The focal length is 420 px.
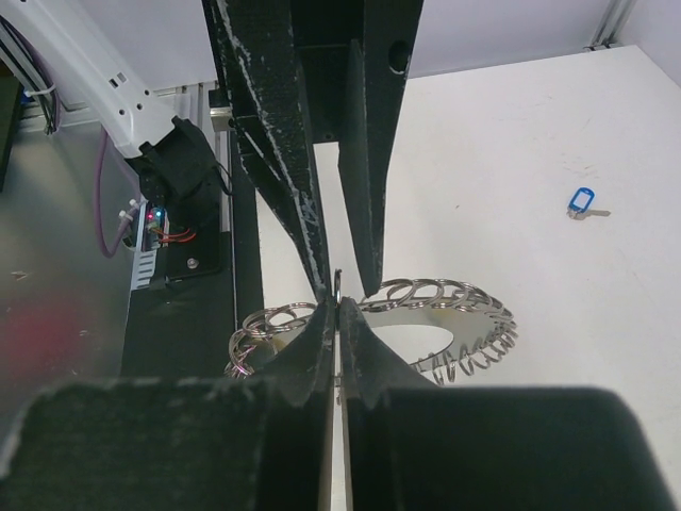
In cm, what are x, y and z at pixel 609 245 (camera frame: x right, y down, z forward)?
(33.6, -2.0, 51.8)

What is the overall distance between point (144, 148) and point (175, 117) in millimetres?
48

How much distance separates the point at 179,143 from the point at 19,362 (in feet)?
1.025

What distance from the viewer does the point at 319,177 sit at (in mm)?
606

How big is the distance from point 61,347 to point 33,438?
55.0 centimetres

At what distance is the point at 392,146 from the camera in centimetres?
14.2

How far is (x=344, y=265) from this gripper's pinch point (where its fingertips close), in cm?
37.3

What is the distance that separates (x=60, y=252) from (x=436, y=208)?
1.684 ft

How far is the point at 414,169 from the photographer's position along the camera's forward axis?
0.606 m

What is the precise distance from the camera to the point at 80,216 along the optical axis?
590 mm

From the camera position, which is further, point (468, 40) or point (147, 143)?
point (468, 40)

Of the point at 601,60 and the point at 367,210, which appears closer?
the point at 367,210

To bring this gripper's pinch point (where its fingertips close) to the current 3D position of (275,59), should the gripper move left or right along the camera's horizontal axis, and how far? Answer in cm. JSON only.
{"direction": "left", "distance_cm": 1.9}

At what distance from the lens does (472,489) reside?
0.029m

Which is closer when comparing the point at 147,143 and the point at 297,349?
the point at 297,349

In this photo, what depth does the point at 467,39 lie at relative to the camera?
2.517 feet

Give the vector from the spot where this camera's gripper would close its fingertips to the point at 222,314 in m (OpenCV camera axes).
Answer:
(-0.140, 0.046, 0.343)

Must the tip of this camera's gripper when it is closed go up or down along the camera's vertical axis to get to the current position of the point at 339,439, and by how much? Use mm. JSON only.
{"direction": "down", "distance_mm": 26}

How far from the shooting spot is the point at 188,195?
501mm

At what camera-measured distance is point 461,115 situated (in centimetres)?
66.4

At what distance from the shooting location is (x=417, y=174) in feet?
1.969

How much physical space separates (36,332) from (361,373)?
1.820 feet

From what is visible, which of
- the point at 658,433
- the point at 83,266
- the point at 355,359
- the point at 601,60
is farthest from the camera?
the point at 601,60

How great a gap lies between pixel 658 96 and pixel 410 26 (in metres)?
0.748

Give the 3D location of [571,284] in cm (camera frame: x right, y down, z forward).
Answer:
(27.4, 2.8, 49.1)

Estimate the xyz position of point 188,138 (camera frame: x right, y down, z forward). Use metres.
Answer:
(-0.171, -0.136, 0.462)

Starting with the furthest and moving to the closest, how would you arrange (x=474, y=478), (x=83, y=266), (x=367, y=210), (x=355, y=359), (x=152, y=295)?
(x=83, y=266) > (x=152, y=295) > (x=367, y=210) > (x=355, y=359) > (x=474, y=478)
